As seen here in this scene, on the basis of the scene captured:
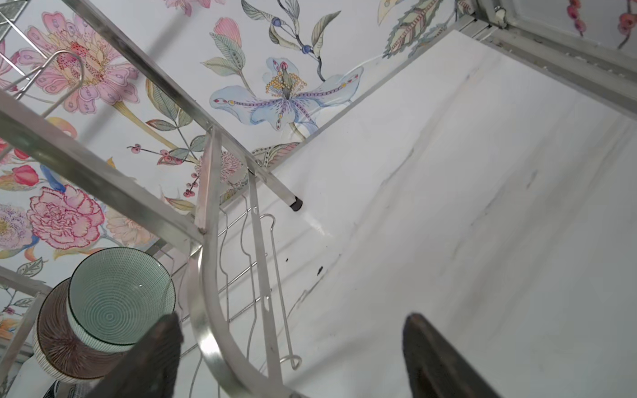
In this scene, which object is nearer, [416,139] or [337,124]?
[416,139]

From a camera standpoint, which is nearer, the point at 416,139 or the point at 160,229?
the point at 160,229

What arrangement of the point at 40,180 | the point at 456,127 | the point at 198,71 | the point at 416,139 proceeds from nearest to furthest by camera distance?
the point at 456,127 < the point at 416,139 < the point at 198,71 < the point at 40,180

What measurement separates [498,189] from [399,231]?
8.5cm

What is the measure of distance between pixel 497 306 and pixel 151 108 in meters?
0.482

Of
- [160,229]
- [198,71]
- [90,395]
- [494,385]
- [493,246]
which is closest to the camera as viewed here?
[90,395]

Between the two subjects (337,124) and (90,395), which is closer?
(90,395)

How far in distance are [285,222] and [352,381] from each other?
0.188 meters

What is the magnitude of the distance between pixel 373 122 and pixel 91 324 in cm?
40.8

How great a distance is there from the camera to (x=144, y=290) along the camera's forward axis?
392mm

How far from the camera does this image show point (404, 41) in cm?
44.0

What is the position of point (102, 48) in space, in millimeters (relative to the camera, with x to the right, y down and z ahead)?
(-302, -196, 372)

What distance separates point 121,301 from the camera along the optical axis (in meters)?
0.380

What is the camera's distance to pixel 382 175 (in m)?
0.338

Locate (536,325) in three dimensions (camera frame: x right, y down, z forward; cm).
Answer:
(12.8, 6.8, 20.7)

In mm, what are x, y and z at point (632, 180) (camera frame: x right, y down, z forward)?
(195, -13, 213)

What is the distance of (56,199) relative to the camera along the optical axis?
0.509 m

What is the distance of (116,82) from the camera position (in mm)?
405

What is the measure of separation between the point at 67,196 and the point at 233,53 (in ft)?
1.309

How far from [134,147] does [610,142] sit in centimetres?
57.0

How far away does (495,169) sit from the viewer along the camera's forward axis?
0.880 feet

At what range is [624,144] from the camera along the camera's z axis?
224 millimetres

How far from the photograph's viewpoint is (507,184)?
0.256 m
